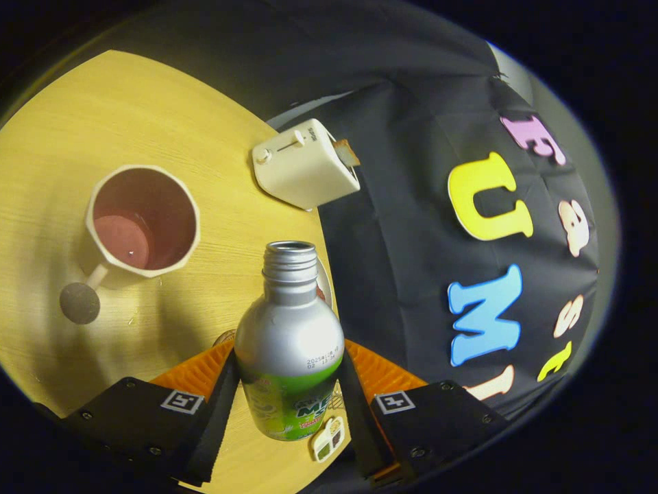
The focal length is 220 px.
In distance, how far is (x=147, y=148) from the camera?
8.06 inches

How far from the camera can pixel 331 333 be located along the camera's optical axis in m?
0.108

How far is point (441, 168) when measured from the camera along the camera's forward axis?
2.122ft

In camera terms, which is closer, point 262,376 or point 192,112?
point 262,376

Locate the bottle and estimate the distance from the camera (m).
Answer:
(288, 346), 0.093 m

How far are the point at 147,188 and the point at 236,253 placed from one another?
7.65 inches

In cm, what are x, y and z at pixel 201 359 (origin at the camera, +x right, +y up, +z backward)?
(-6.9, -7.3, -9.6)

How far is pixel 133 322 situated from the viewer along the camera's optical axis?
0.141 meters

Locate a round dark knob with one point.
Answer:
(79, 302)

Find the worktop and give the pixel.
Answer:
(54, 137)

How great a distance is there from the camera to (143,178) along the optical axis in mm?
117

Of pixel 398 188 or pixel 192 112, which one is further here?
pixel 398 188

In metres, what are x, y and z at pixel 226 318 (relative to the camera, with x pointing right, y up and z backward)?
(-0.128, -0.106, -0.252)

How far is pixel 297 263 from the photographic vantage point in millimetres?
99

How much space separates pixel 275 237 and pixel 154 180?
299 millimetres

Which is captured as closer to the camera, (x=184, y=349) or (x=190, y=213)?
(x=190, y=213)

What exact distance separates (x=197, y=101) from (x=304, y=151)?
0.952 feet

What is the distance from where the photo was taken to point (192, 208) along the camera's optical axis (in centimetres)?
14.4

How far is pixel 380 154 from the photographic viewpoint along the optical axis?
718mm

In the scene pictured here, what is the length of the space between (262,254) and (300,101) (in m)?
0.847
